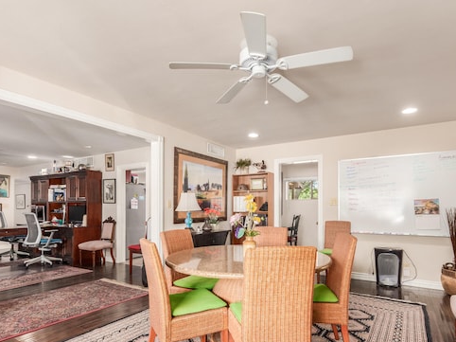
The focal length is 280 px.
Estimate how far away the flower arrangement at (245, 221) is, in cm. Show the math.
Opposite edges: (248, 193), (248, 240)
Physical size ≈ 36.4 cm
Size in pixels = 240 - 193 = 47 px
Distance = focal length × physical size / size in pixels = 280 × 36.4 / 47 = 216.9 cm
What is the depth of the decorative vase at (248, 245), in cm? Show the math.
Opposite edges: (255, 236), (243, 257)
Physical size ≈ 17.1 cm
Size in pixels = √((255 - 243)² + (257 - 236)²) = 24 px
Distance = focal length × physical size / size in pixels = 280 × 17.1 / 24 = 199.5 cm
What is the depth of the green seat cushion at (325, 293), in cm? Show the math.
Opposite edges: (312, 299), (338, 299)
Physical size ≈ 20.0 cm
Size in pixels = 338 - 312 = 26 px
Distance = focal length × physical size / size in pixels = 280 × 20.0 / 26 = 215.4 cm
